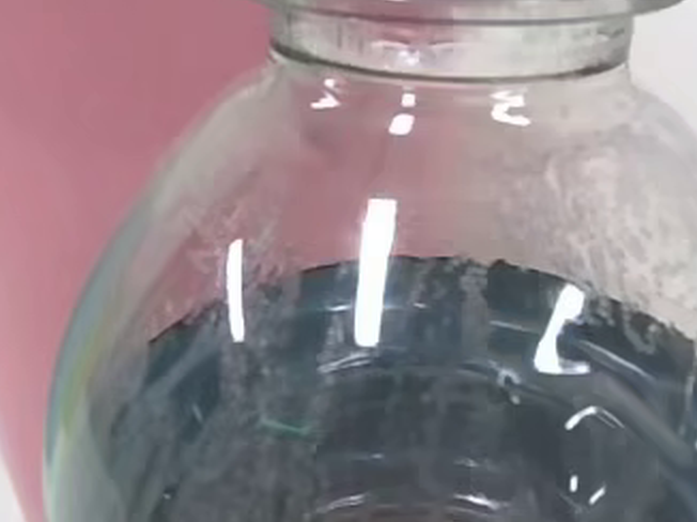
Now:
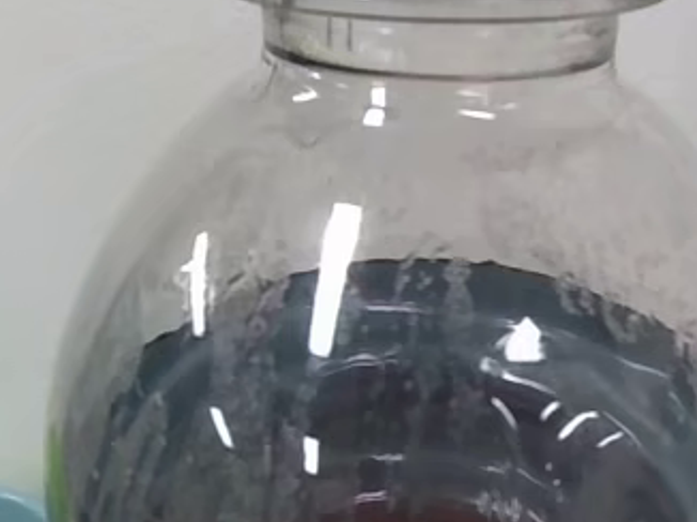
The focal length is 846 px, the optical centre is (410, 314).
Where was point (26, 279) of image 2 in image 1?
out of view
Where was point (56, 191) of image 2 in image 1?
out of view
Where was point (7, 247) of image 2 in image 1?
out of view
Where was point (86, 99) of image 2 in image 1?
out of view
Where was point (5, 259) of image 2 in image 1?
out of view
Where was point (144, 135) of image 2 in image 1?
out of view
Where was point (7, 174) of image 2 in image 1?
out of view
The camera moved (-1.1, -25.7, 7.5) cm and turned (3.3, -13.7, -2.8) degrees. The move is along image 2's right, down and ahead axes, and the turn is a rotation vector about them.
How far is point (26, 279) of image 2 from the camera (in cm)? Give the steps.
Same point in image 1: out of view, so can't triangulate
Estimated depth ≈ 29.1 cm
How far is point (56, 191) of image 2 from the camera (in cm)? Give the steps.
Same point in image 1: out of view, so can't triangulate
Estimated depth ≈ 26.5 cm
